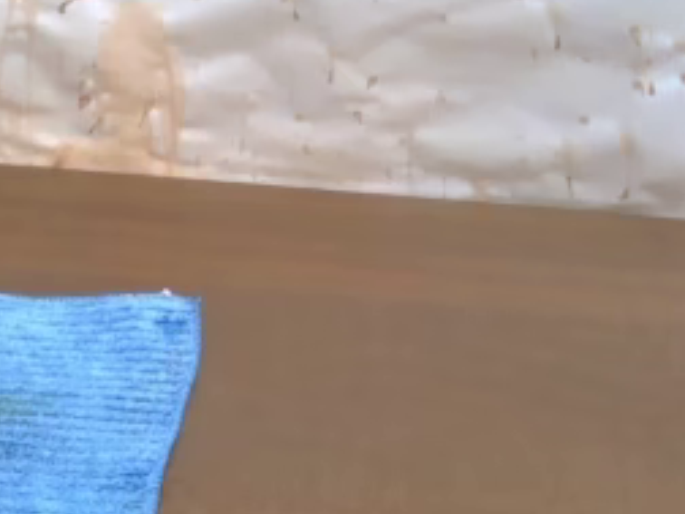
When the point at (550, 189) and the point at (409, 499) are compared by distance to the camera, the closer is the point at (409, 499).
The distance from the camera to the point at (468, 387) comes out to 438 mm.
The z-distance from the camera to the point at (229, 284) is 498 mm.
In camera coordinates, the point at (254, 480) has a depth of 360 mm.
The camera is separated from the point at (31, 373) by 395 mm.
